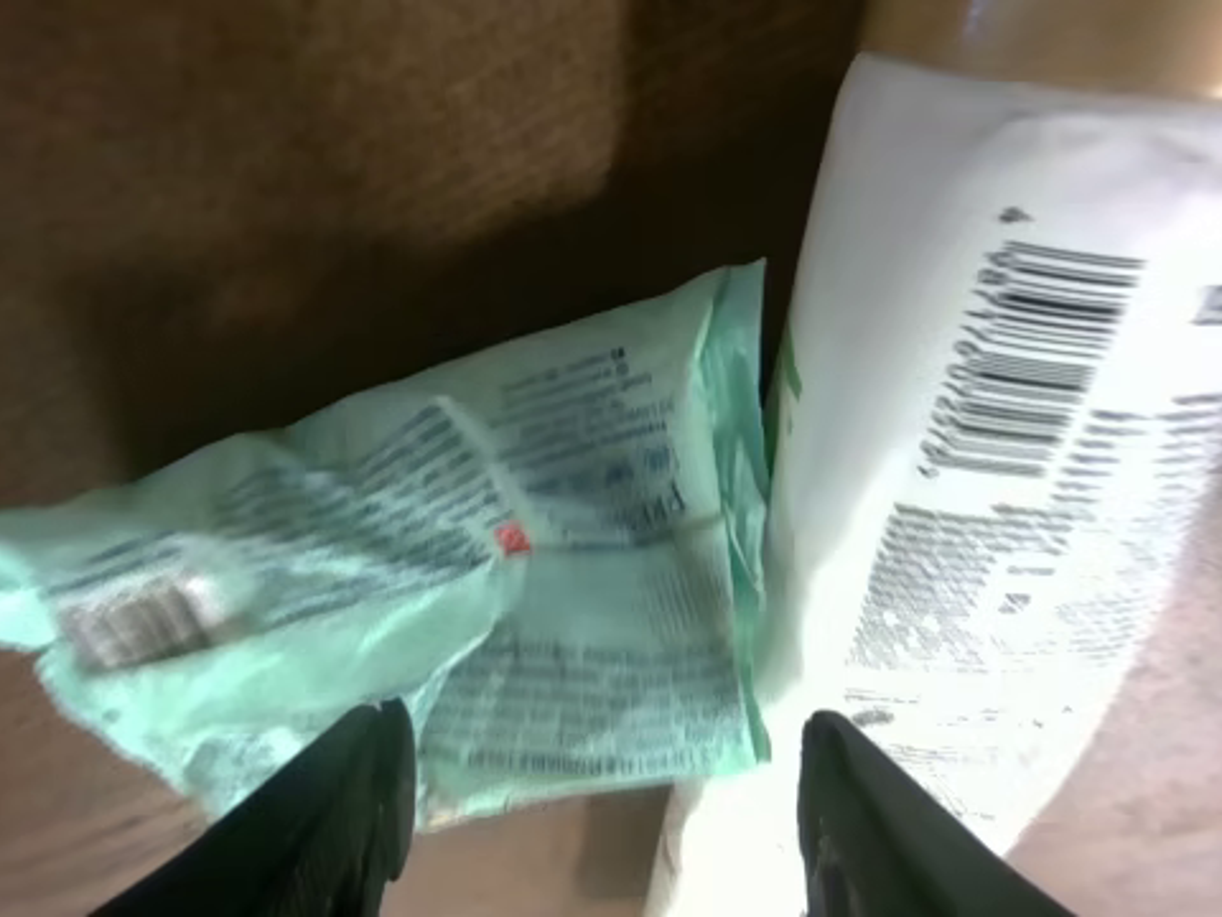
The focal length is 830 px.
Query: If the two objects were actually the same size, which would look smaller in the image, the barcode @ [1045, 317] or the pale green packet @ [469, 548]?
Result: the pale green packet
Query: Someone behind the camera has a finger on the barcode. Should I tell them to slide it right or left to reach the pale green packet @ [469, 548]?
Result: left
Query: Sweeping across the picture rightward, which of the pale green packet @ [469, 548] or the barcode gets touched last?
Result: the barcode
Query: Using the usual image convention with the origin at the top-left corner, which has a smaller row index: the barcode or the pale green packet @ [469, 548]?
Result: the barcode
